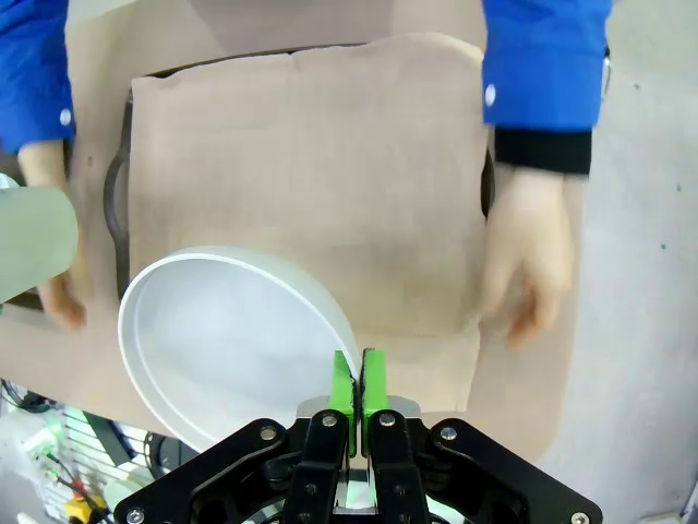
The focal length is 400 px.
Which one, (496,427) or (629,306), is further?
(629,306)

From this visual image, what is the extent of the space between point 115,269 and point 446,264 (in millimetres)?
393

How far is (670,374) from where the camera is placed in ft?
3.899

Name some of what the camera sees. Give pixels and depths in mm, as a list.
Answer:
- whitish bowl (230, 340): 166 mm

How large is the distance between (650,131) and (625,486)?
4.804 feet

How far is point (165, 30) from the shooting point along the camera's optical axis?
0.401 meters

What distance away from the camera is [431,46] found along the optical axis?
0.347 meters

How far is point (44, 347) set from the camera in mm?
471

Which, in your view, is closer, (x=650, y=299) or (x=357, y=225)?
(x=357, y=225)

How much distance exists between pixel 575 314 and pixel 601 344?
111.9cm

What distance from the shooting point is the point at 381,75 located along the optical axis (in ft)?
1.184

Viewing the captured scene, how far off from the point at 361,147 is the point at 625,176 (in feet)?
4.205

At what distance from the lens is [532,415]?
0.381 m

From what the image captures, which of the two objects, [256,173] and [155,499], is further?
[256,173]

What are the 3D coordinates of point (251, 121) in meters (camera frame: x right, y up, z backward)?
(-0.108, 0.156, -0.388)

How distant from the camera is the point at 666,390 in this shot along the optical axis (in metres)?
1.194

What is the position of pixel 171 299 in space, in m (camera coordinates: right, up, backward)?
(-0.077, -0.012, -0.155)

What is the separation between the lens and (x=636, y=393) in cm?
121.8
